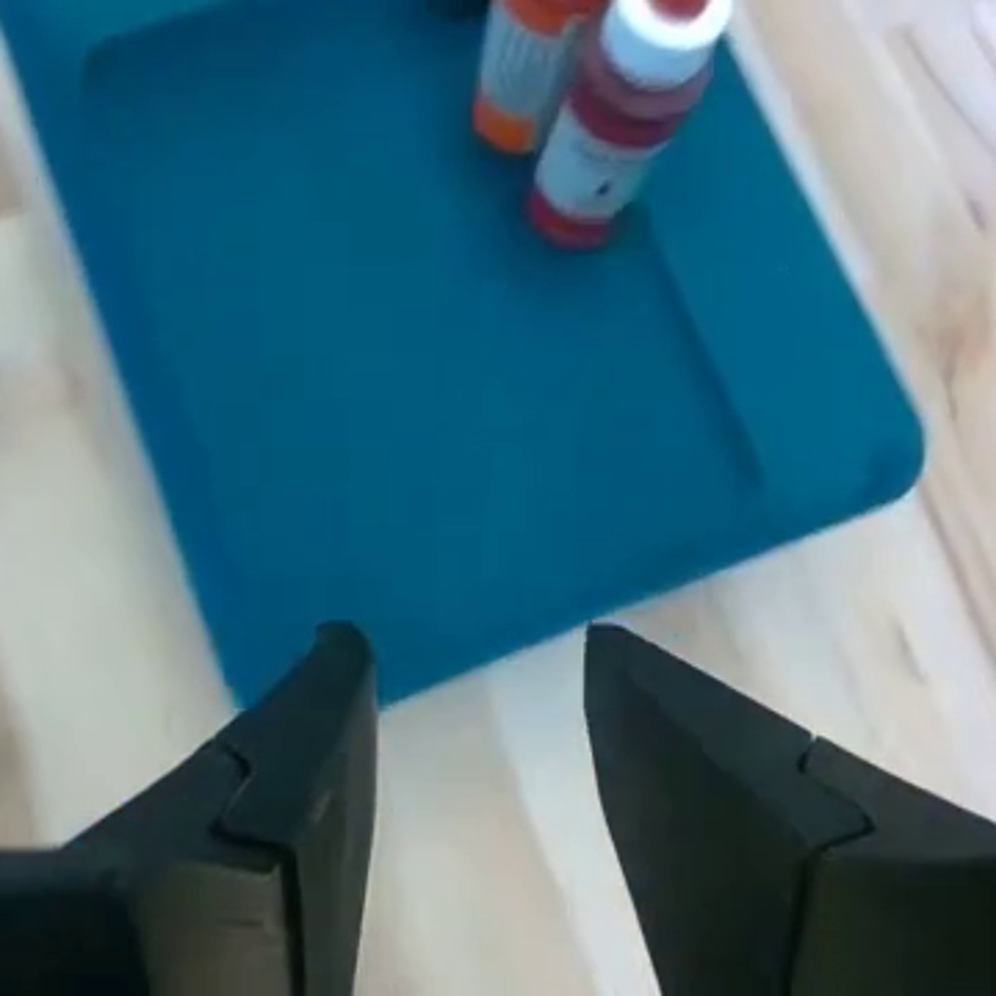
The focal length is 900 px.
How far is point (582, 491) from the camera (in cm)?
29.2
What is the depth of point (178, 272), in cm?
29.9
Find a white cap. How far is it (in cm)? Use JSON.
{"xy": [659, 42], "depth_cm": 21.0}
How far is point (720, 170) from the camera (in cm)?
26.4
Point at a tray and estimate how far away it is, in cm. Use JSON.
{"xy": [488, 427], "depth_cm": 29.4}
